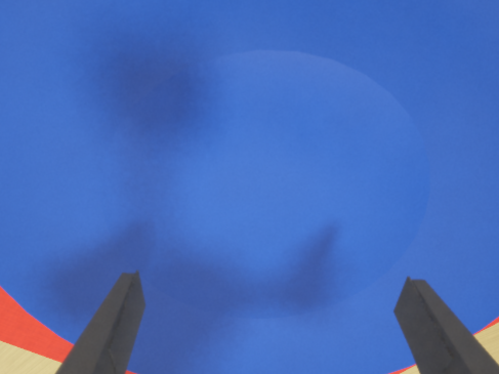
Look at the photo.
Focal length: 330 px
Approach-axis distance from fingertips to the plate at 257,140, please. approximately 1.9 inches
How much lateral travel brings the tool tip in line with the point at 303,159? right 0.6 inches
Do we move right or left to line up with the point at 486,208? right
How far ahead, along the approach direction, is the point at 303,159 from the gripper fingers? approximately 1.9 inches
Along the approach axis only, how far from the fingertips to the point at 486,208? approximately 1.7 inches
